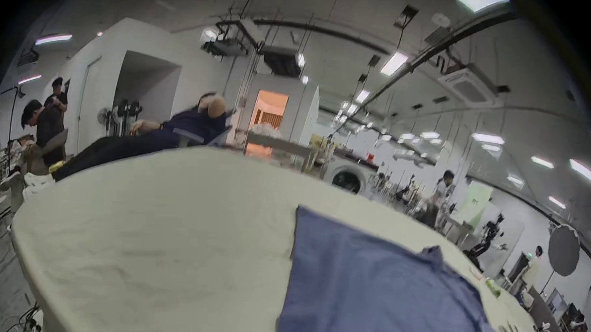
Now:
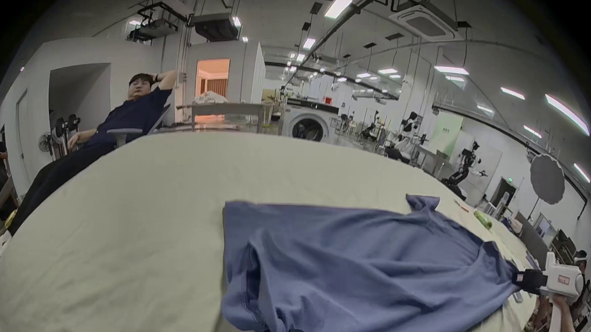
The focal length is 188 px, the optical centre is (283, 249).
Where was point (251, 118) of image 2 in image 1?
[295, 159]
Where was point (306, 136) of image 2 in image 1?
[344, 186]
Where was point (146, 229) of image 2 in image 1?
[213, 219]
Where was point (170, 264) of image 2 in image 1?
[234, 248]
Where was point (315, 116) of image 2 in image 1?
[356, 170]
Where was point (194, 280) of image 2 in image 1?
[252, 264]
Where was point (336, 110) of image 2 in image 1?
[375, 168]
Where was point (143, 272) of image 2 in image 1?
[210, 247]
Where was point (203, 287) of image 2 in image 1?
[259, 270]
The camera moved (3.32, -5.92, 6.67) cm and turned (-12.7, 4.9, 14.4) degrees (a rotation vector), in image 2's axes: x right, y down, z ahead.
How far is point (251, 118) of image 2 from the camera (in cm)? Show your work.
Same point in image 1: (295, 159)
Lens distortion: too large to triangulate
Depth ≈ 536.1 cm
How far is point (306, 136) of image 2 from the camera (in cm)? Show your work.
Same point in image 1: (344, 186)
Lens distortion: too large to triangulate
Depth ≈ 191.4 cm
